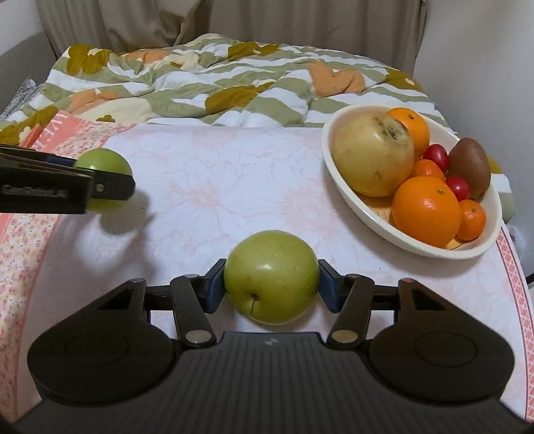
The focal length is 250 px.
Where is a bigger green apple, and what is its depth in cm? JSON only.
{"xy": [271, 271], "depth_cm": 11.0}
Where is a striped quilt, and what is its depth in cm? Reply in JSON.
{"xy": [216, 80], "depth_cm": 74.0}
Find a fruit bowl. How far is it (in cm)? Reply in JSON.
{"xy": [433, 252], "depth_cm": 14.1}
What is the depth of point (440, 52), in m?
0.756
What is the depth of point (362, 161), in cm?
17.4
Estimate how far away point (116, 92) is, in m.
0.675
